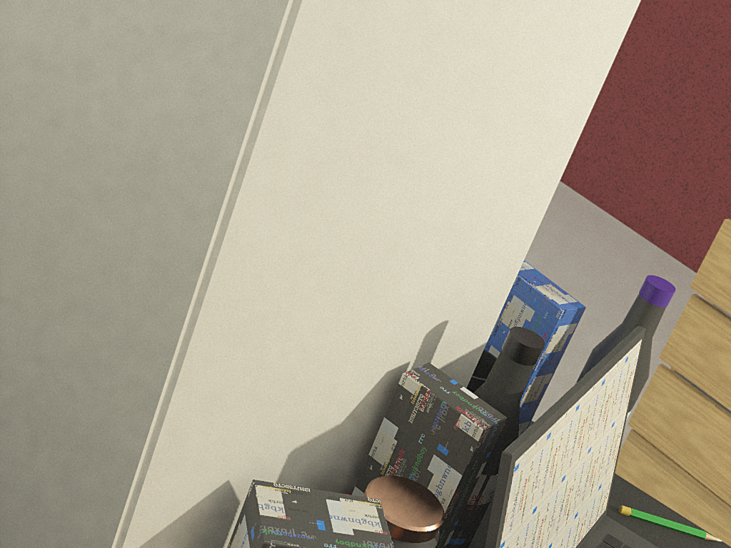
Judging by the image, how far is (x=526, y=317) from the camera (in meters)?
1.256

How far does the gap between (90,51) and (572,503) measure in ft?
1.996

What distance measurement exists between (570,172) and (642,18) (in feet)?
1.808

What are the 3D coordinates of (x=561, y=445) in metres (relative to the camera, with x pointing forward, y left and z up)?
(1.022, -0.156, -0.137)

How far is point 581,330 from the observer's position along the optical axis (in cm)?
329.8

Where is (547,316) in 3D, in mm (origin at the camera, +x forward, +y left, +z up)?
(1238, -176, -41)

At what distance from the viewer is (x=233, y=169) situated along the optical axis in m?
0.676

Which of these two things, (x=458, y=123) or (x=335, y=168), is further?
(x=458, y=123)

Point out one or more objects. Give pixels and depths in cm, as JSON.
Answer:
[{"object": "jar", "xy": [408, 511], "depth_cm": 92.4}]

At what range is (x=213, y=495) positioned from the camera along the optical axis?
85.8 centimetres

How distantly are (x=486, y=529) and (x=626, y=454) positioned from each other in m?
1.186

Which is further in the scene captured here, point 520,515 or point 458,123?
point 520,515

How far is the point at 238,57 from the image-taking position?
65.9 cm

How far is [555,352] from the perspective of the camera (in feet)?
4.144

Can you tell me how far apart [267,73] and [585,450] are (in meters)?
0.564

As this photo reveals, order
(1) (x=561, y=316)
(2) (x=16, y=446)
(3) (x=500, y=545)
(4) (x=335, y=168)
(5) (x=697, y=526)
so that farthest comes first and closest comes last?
1. (5) (x=697, y=526)
2. (1) (x=561, y=316)
3. (3) (x=500, y=545)
4. (2) (x=16, y=446)
5. (4) (x=335, y=168)

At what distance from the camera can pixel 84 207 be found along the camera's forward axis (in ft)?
2.438

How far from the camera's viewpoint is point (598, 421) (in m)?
1.112
